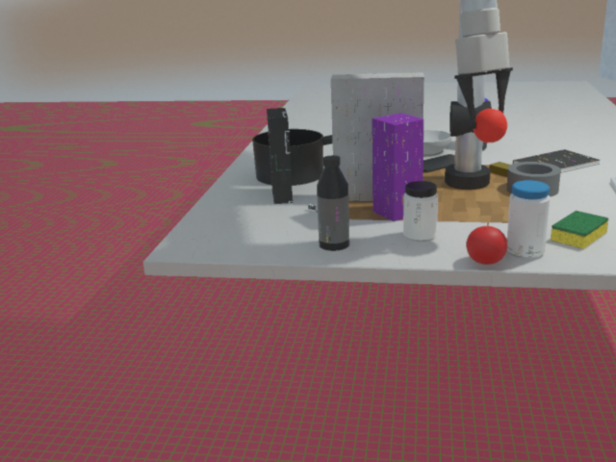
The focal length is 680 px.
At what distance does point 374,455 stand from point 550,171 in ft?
2.77

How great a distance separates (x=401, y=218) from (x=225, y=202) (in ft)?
1.30

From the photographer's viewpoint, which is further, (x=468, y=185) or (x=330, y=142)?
(x=330, y=142)

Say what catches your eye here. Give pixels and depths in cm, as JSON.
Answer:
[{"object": "sponge", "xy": [579, 229], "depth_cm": 119.9}, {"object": "jar", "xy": [420, 211], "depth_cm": 122.7}, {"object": "box", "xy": [279, 155], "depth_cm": 143.6}]

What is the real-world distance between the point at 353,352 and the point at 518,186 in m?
1.19

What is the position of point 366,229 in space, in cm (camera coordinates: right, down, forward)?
(11.3, -0.3, 132.2)

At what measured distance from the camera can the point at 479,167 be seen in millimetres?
1518

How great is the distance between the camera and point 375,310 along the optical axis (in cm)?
247.4

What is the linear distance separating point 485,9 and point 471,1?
2.7cm

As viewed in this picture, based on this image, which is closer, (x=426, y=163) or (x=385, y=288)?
(x=426, y=163)

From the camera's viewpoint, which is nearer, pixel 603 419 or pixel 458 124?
pixel 458 124

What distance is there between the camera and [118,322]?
97.43 inches

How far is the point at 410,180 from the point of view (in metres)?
1.34

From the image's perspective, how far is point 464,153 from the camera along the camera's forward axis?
1498 mm

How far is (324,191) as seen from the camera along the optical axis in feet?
3.92

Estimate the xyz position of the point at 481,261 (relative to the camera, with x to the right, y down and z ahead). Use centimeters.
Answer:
(29.0, 5.1, 113.4)

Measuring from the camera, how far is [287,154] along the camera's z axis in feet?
4.71

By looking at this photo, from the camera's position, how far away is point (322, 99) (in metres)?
2.49
